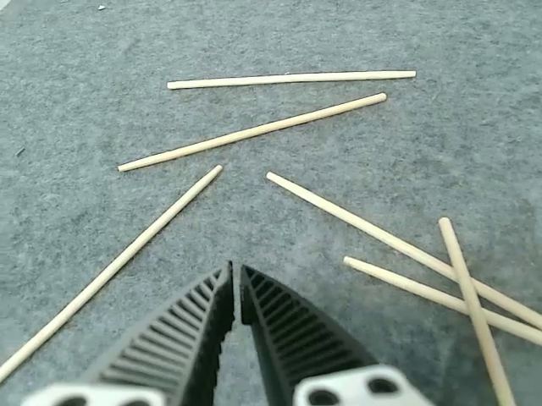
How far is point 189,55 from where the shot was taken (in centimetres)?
23.7

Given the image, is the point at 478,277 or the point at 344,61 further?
the point at 344,61

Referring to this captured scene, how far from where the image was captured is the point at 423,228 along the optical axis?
173 millimetres

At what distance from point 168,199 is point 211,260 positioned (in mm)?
40

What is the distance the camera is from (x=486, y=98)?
0.205m

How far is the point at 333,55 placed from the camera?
22.8 cm

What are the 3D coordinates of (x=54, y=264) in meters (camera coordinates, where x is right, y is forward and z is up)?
(-0.095, 0.176, -0.030)

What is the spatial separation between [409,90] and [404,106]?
1.2 cm

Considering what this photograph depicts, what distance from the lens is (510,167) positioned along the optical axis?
0.607 ft

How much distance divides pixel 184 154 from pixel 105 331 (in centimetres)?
9.1

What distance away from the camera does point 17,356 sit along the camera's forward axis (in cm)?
15.7

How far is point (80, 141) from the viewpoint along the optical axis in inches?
8.25

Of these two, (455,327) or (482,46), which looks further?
(482,46)

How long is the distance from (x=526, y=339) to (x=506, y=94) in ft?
0.418

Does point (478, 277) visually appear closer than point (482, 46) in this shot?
Yes

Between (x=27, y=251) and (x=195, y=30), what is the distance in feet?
0.536

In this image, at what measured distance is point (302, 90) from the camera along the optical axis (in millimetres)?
215

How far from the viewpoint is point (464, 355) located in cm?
15.0

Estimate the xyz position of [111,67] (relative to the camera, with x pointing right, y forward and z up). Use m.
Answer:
(-0.093, 0.237, 0.081)

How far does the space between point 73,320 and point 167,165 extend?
3.24 inches

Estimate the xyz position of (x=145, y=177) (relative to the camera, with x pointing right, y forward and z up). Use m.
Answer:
(-0.059, 0.195, 0.011)
